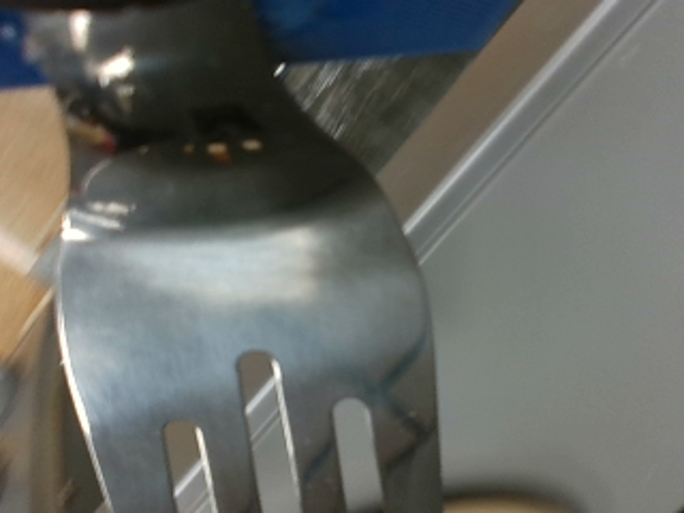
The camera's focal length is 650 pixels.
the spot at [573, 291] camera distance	20.1 centimeters
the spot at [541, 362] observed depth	21.2 centimeters
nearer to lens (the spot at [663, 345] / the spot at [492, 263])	the spot at [492, 263]
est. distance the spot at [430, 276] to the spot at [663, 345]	9.1 centimeters
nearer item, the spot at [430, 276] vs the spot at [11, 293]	the spot at [430, 276]
